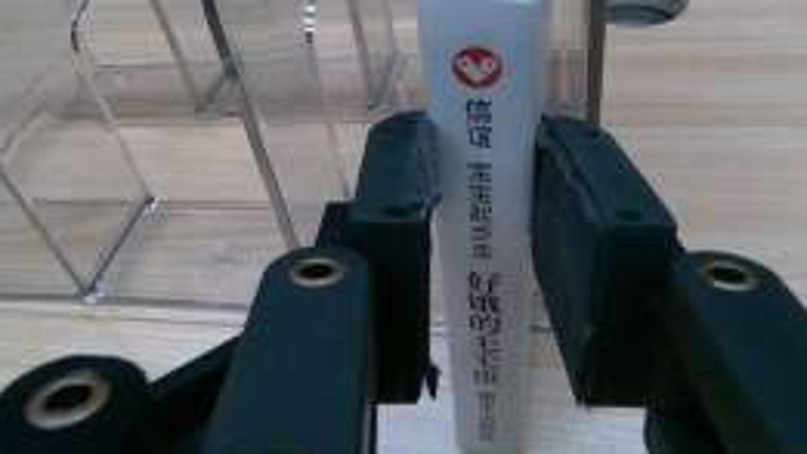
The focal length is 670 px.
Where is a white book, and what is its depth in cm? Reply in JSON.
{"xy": [486, 41], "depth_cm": 8.7}
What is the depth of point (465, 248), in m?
0.113
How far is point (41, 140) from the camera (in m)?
0.199
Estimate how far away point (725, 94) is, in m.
0.267
